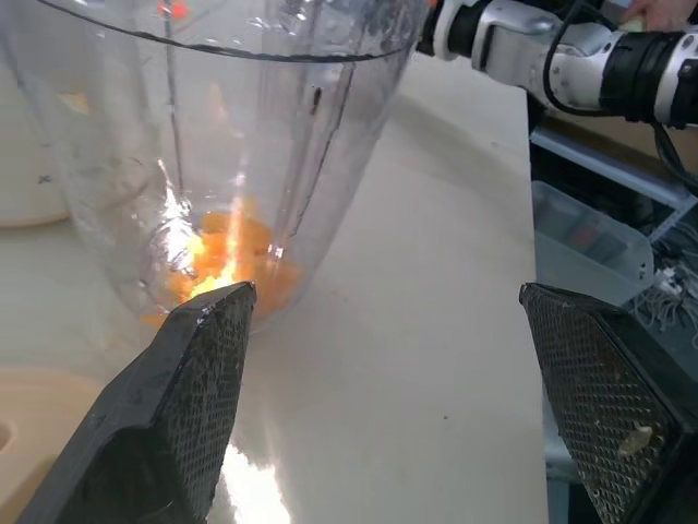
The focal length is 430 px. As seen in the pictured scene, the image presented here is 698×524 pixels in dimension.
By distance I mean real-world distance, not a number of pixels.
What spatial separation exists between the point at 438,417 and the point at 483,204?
214 millimetres

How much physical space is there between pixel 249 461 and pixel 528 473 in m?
0.143

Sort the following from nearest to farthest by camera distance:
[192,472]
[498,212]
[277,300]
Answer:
1. [192,472]
2. [277,300]
3. [498,212]

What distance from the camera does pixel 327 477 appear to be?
19.7cm

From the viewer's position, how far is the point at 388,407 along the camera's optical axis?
0.228 m

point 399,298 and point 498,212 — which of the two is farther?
point 498,212

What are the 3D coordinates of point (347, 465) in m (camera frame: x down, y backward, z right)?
(0.096, -0.203, 0.000)

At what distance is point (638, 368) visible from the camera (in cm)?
6.4

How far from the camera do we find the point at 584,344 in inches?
3.04

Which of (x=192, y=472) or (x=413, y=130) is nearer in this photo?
(x=192, y=472)

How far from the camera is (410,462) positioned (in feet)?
0.691

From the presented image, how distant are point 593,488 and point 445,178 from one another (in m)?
0.343

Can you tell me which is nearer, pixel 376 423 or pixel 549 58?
pixel 376 423

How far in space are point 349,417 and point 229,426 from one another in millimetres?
146

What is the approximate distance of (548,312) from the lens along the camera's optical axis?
92mm

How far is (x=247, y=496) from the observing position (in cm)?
18.4

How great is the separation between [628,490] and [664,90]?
0.326 meters

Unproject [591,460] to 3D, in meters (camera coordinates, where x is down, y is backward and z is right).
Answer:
(0.035, -0.075, 0.043)

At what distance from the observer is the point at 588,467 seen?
0.250 ft

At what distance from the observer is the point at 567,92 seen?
0.340m

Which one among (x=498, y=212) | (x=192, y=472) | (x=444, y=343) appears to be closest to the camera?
(x=192, y=472)

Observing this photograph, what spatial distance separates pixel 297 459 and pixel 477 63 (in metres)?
0.360

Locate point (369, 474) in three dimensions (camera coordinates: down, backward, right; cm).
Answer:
(10.0, -20.2, 1.0)
